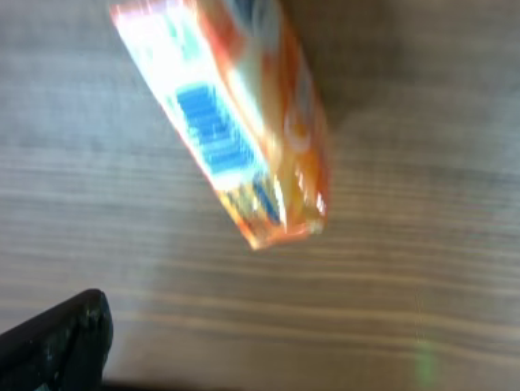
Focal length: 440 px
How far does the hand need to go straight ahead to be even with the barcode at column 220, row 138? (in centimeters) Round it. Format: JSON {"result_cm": 3}
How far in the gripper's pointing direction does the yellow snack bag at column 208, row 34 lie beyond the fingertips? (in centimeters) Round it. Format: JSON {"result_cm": 2}
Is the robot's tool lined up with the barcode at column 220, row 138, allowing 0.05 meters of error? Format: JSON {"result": true}
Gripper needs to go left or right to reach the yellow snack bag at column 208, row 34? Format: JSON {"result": "left"}
